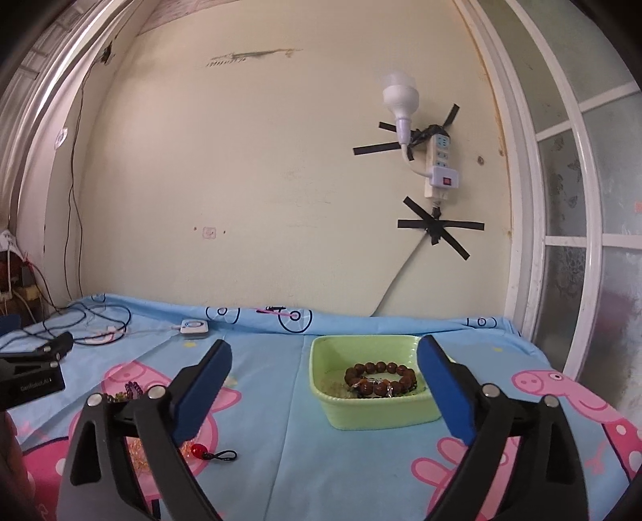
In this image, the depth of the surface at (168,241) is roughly 51 cm.
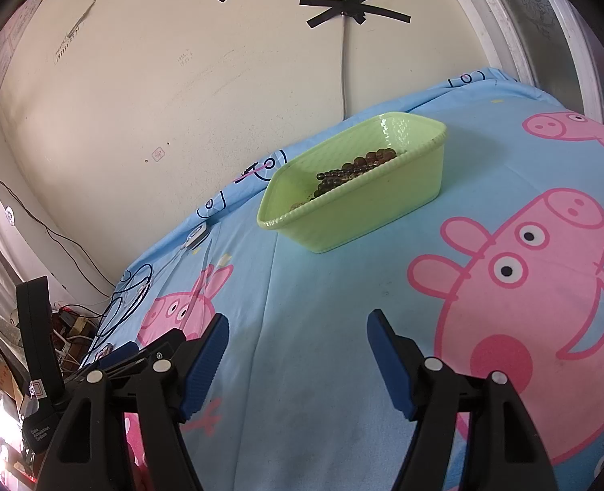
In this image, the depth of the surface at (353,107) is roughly 41 cm.
